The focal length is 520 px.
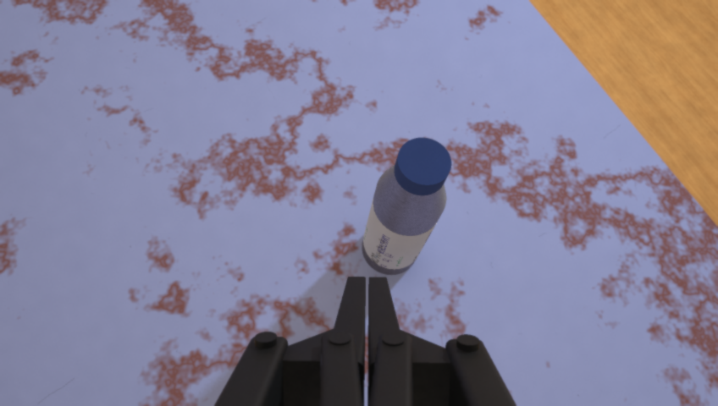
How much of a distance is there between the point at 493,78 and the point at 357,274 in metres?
0.23

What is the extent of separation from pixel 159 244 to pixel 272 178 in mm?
100

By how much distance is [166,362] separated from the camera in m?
0.36

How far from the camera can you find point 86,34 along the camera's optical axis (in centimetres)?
47.3

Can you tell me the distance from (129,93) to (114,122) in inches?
1.22

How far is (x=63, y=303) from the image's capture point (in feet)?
1.22

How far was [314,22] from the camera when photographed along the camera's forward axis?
0.50m

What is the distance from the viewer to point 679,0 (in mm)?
1763

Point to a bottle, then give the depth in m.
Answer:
[406, 206], 0.301 m

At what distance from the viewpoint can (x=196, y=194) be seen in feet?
1.36

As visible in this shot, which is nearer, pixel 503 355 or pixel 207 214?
pixel 503 355

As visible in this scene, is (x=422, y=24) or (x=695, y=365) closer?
(x=695, y=365)

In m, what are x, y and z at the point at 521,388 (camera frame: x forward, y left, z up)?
(0.372, -0.116, -0.133)

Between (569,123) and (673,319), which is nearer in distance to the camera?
(673,319)

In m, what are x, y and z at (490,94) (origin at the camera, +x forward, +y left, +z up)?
(0.482, -0.122, 0.101)

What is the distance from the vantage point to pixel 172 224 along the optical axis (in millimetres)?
402

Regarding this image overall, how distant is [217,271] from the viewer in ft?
1.28

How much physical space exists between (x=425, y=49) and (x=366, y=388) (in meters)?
0.31
